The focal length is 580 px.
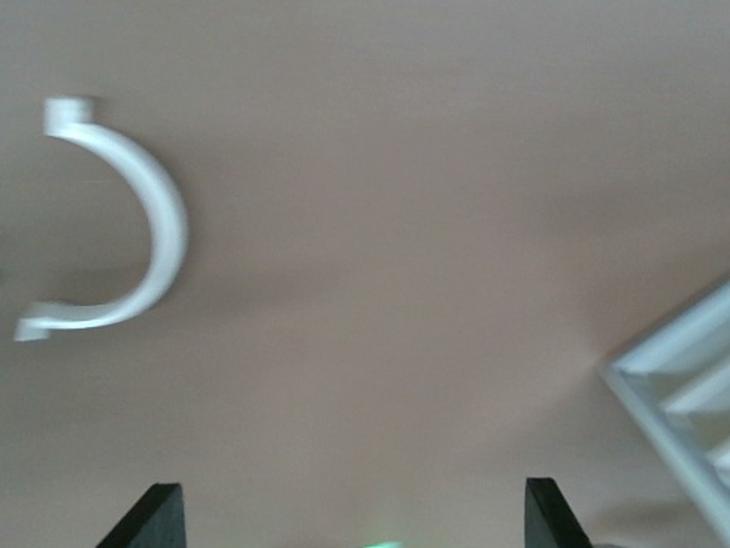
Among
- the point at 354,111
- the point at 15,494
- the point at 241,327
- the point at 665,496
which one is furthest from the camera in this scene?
the point at 665,496

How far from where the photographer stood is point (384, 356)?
21.03 inches

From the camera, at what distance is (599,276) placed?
0.520m

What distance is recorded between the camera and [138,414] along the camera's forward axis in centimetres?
53.5

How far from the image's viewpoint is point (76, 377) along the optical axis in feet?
1.690

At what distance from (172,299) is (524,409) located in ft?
1.151

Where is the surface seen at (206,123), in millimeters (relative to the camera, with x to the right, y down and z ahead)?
(-118, -113, 440)

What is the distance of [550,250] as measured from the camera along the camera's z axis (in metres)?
0.505

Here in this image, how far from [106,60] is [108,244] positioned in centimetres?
14.0

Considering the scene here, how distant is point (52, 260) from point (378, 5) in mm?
321

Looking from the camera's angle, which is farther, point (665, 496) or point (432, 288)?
point (665, 496)

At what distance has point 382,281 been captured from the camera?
1.653ft

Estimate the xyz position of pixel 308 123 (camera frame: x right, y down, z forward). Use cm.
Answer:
(-4.3, -11.5, 44.6)

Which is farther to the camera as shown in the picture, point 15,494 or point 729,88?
point 15,494

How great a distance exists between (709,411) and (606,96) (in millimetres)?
277

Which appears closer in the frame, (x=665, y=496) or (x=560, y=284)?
(x=560, y=284)

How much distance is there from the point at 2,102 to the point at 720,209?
587 millimetres

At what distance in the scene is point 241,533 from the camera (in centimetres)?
60.4

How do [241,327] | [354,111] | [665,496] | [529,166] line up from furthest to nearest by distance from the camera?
[665,496] > [241,327] > [529,166] > [354,111]

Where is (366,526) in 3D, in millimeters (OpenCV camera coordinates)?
(2, 270, 617)

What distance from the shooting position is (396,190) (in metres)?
0.473

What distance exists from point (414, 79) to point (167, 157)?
0.197 m

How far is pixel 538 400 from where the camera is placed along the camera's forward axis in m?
0.570
